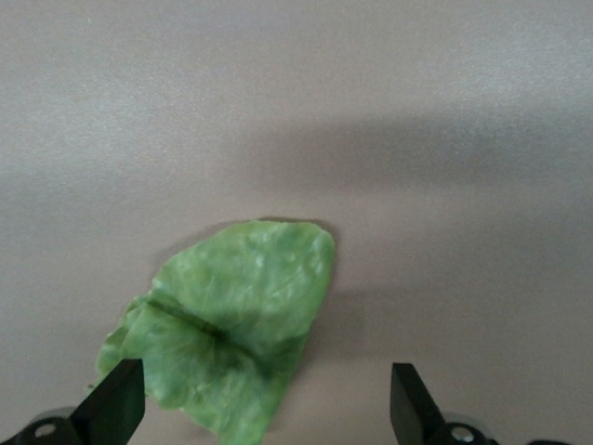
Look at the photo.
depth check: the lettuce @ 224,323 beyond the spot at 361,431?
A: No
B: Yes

A

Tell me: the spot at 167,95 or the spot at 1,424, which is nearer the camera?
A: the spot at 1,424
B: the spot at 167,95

B

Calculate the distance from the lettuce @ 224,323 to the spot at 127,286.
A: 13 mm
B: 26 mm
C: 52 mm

C

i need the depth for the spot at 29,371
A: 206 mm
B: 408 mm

A

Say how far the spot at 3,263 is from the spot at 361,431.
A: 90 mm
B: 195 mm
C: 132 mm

B

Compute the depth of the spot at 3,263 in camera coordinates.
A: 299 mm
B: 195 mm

B

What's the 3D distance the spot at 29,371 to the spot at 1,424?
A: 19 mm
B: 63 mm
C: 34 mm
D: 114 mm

C

